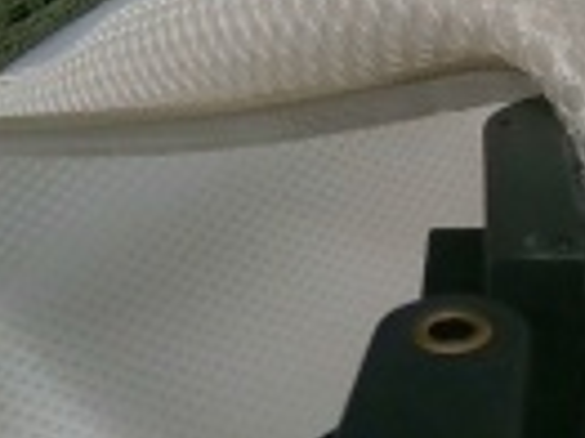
Between the spot at pixel (560, 265) and the spot at pixel (42, 29), the more distant from the lens is the spot at pixel (42, 29).
Along the camera's viewing axis, the spot at pixel (547, 279) is 7.6 centimeters out.
The Euclidean distance from the spot at pixel (42, 29) to the spot at pixel (547, 279) measures 30.5 centimeters.
